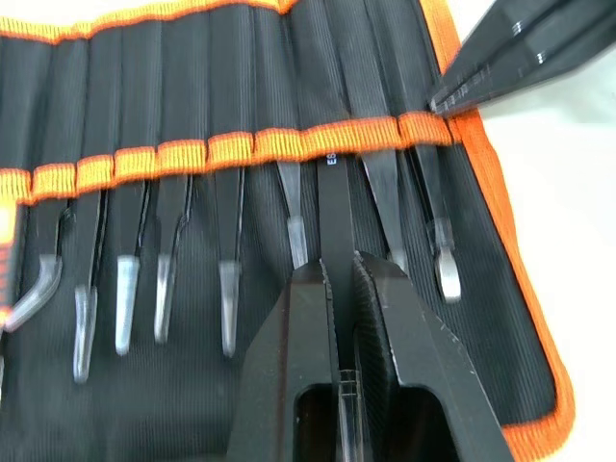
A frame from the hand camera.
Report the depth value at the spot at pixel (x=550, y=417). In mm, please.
99 mm.
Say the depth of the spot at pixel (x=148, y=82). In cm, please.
14 cm.
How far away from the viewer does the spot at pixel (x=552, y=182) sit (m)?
0.12 m.
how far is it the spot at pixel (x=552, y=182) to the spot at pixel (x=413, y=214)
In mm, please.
48 mm.
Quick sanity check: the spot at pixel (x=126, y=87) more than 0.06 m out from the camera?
Yep.
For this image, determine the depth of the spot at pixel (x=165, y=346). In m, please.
0.11 m.
